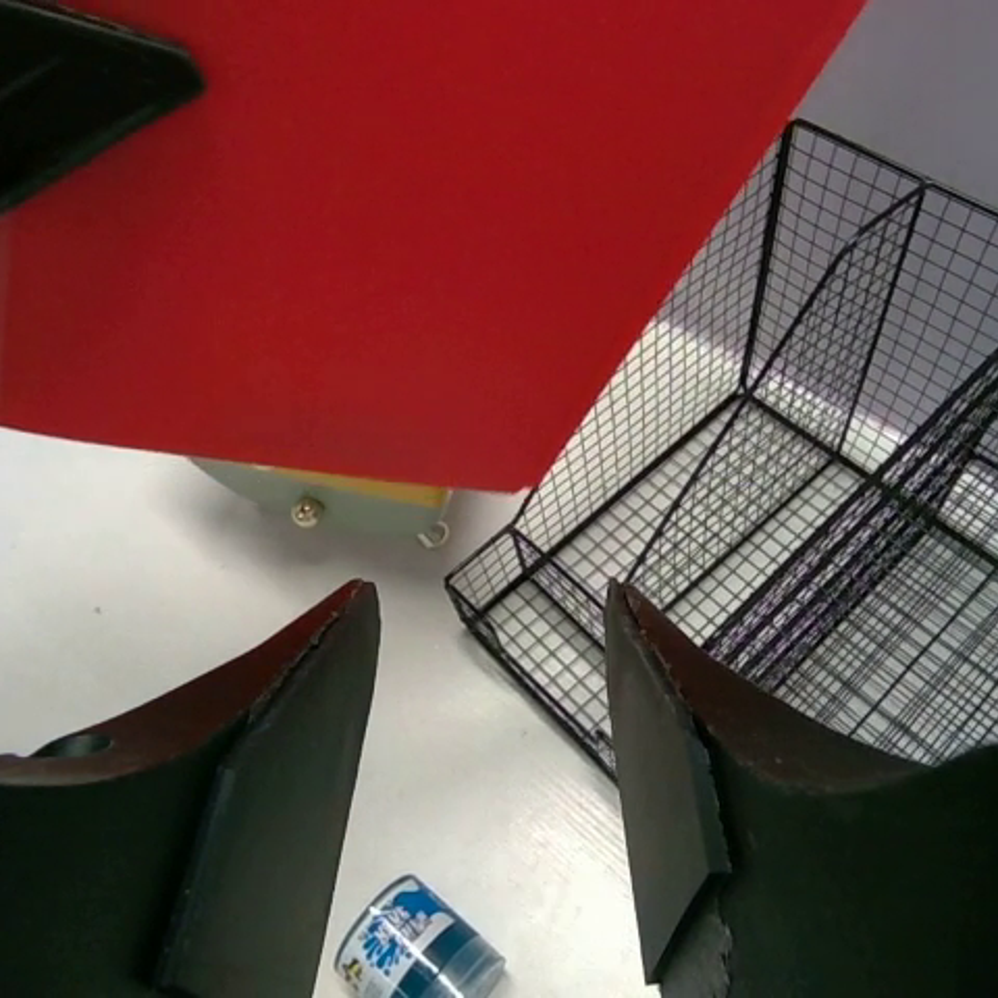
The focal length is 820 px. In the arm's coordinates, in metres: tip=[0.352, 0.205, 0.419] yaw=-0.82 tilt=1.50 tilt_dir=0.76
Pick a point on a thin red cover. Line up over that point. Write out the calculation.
Thin red cover: pixel (383, 260)
Spot straight below the gripper: (593, 932)
Offset right in the image ≈ -0.053 m
Offset up in the image ≈ 0.172 m
Image right, in the arm's axes = (cos(yaw), sin(yaw)) = (cos(-0.82), sin(-0.82)) = (0.682, -0.731)
Image up, in the arm's axes = (-sin(yaw), cos(yaw)) = (0.731, 0.682)
Move = offset right × image right + offset up × image up = -0.053 × (0.682, -0.731) + 0.172 × (0.731, 0.682) = (0.090, 0.156) m
Target = tip + move = (0.352, 0.205) + (0.090, 0.156) = (0.442, 0.361) m
Distance to move = √(0.090² + 0.156²) = 0.180 m
Lined up before the move (within 0.02 m)? 0.180 ≥ 0.02, so no
